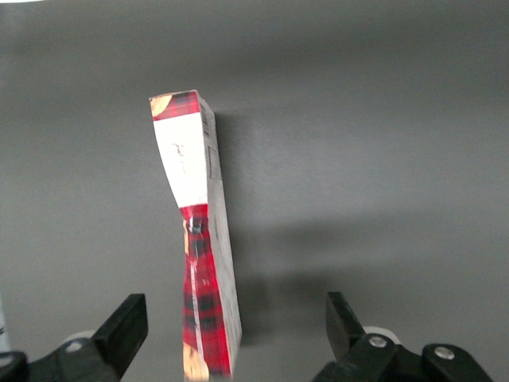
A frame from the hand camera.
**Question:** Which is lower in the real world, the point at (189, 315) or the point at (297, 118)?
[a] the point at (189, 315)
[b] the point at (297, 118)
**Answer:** b

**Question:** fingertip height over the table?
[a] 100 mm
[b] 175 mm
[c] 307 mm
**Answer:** b

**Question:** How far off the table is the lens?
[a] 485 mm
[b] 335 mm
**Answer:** b

